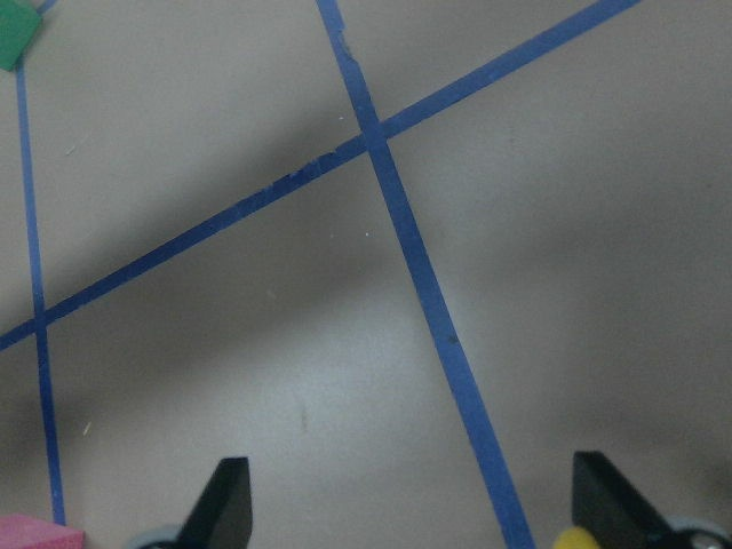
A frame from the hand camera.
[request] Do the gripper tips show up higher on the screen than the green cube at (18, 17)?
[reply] no
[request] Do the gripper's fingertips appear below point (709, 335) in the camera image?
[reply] yes
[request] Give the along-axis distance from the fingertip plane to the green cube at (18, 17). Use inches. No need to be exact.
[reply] 9 in
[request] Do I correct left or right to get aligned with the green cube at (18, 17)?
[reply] left
